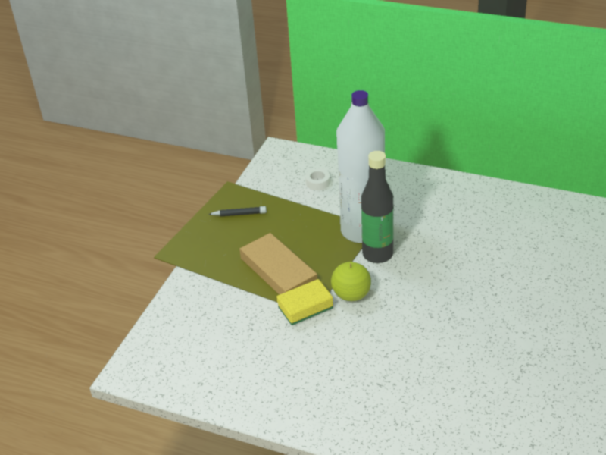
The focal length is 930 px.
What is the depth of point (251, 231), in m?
1.868
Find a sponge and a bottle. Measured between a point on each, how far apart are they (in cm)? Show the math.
Sponge: at (304, 302), depth ~ 166.5 cm
Bottle: at (377, 212), depth ~ 169.8 cm
Offset in the image plane ~ 20.8 cm
Depth offset = 169.8 - 166.5 = 3.3 cm
Distance = sqrt(offset in the image plane**2 + depth offset**2) = sqrt(20.8**2 + 3.3**2) = 21.1 cm
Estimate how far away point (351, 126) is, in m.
1.670
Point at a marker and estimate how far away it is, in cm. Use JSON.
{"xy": [239, 211], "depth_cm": 190.0}
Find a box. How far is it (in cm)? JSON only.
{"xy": [276, 264], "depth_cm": 175.0}
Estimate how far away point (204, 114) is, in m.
3.053
